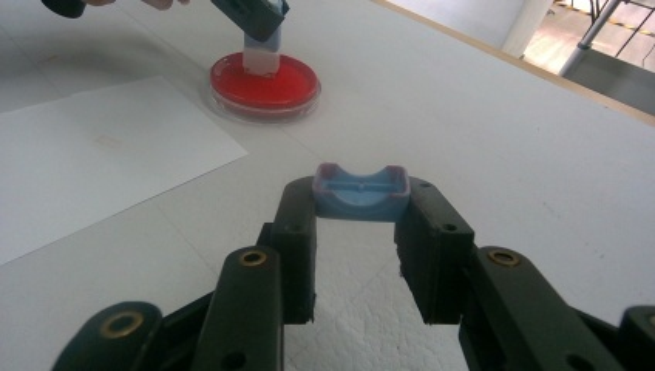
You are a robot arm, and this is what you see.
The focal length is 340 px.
The camera's distance to point (428, 342) comes out to 137 mm.
Of point (187, 121) and point (133, 214), the one sitting further away is point (187, 121).
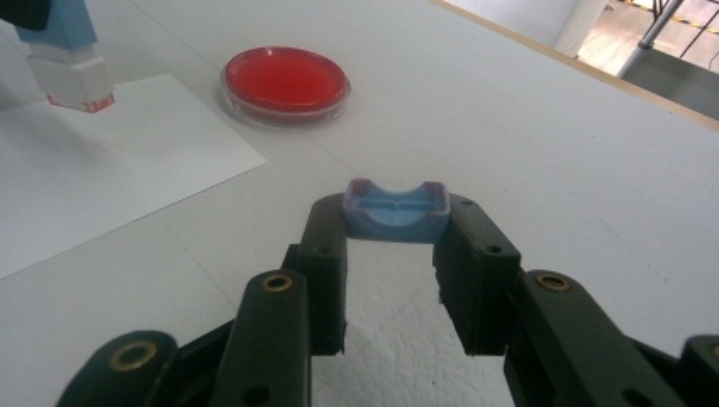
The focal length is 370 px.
The camera's distance to point (284, 144) comes out to 206 mm.
Of point (652, 31) and point (180, 204), the one sitting further away is point (652, 31).
